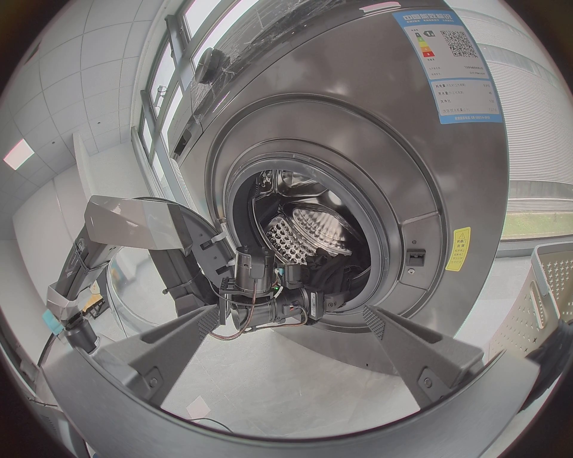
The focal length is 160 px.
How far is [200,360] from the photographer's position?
1.771 ft

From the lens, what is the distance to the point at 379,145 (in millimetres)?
122

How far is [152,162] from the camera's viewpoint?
232.0 centimetres

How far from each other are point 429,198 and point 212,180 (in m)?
0.358

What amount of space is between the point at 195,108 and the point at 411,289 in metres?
0.458

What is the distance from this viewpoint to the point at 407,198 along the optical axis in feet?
0.427

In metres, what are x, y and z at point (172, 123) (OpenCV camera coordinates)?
(-0.284, -0.260, 0.280)

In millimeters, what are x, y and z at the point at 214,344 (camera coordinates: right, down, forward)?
(-366, 582, 615)

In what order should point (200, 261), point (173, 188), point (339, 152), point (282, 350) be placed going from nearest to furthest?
point (339, 152)
point (200, 261)
point (282, 350)
point (173, 188)

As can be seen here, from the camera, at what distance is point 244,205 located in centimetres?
33.8

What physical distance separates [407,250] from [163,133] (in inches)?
110.62

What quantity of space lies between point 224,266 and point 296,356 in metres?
0.452

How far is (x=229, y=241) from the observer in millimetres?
397

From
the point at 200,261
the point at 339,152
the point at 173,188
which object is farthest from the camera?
the point at 173,188

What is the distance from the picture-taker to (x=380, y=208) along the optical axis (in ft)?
0.512

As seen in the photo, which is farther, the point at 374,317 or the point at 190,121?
the point at 190,121

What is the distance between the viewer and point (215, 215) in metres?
0.375

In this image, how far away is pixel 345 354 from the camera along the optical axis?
0.361 m

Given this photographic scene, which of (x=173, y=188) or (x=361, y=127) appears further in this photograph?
(x=173, y=188)

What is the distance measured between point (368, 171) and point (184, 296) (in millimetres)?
291

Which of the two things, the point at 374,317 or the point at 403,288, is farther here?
the point at 403,288

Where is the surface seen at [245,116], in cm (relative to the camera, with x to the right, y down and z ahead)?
(-5.7, -15.5, 18.0)

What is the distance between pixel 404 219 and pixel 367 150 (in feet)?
0.272
